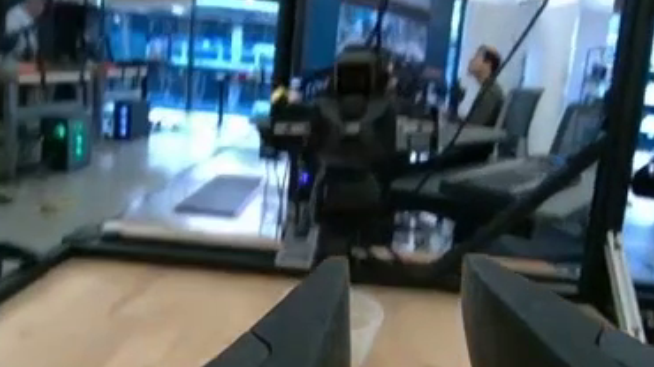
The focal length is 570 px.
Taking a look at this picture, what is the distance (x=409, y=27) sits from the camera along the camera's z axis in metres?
1.500

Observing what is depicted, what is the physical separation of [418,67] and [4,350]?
4.135 ft

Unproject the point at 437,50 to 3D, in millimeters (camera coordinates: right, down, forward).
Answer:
(322, -389, 1647)

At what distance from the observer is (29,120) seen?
4.336 meters

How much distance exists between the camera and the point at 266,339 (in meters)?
0.073

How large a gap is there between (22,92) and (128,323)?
173.77 inches

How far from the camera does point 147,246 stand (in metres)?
0.809

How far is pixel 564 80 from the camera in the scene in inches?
170.21

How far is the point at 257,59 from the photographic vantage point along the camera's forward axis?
5.012 m

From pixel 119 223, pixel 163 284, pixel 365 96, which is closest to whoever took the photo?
pixel 365 96

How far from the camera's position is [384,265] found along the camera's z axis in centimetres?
77.8

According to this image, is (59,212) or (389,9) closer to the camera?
(389,9)

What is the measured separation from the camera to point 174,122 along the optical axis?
5.188 metres

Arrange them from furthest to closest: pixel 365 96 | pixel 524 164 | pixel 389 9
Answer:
pixel 389 9 → pixel 524 164 → pixel 365 96

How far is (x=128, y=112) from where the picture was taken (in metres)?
5.088

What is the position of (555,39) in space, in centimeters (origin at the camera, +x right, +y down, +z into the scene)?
(179.2, -112.9, 438.3)

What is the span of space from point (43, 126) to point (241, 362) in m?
4.878

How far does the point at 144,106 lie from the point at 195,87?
484 mm

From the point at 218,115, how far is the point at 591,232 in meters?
4.564

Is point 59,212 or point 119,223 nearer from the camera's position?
point 119,223

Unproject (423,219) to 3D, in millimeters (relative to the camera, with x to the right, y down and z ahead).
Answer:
(179, 67, 1058)

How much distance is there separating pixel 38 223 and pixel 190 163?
1.431 meters

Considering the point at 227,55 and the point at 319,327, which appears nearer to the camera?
the point at 319,327
